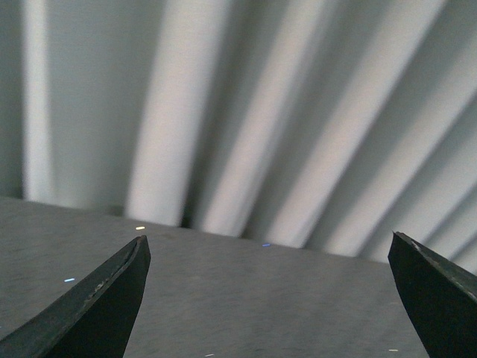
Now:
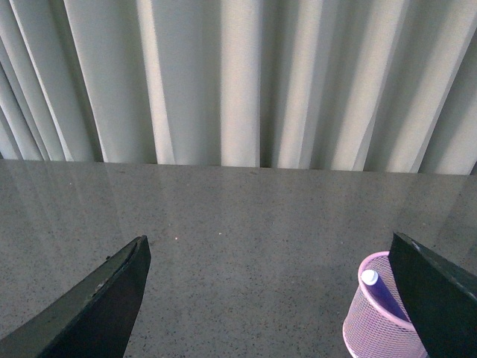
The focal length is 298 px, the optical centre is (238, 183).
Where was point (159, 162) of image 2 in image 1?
[29, 199]
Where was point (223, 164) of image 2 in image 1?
[127, 215]
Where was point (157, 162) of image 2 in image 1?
[25, 197]
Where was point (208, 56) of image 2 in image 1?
[132, 66]
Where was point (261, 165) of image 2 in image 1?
[180, 225]
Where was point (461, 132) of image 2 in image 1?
[405, 222]
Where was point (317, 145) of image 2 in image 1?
[254, 209]
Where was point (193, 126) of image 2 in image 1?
[91, 158]
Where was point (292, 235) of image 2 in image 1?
out of view
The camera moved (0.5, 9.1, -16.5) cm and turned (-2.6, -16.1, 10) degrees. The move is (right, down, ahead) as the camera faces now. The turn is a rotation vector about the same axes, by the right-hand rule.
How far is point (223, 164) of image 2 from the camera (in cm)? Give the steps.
In image 1: (127, 215)
Lens distortion: small
With the camera's turn undone = (127, 215) rotated by (2.6, 16.1, -10) degrees = (221, 210)
Shift in y = 210 − 164 = 46 px
Pixels from centre = 210 − 183 = 27 px
Depth = (focal length × move down − pixels from centre × move ahead) ÷ shift = (298 × 9.1 − 27 × (-16.5)) ÷ 46 = (2711.8 − (-445.5)) ÷ 46 = 3157.3 ÷ 46 = 68.6 cm
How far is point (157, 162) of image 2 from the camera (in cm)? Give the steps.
In image 1: (25, 197)
Lens distortion: small
With the camera's turn undone = (25, 197) rotated by (2.6, 16.1, -10) degrees = (136, 207)
Shift in y = 207 − 162 = 45 px
Pixels from centre = 207 − 183 = 24 px
Depth = (focal length × move down − pixels from centre × move ahead) ÷ shift = (298 × 9.1 − 24 × (-16.5)) ÷ 45 = (2711.8 − (-396)) ÷ 45 = 3107.8 ÷ 45 = 69.1 cm
